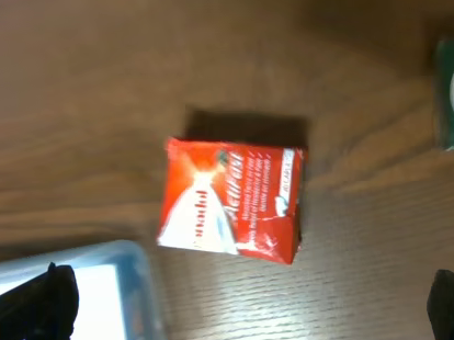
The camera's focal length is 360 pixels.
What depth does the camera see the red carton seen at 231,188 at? 8.4 in.
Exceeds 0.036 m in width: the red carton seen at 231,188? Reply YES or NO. YES.
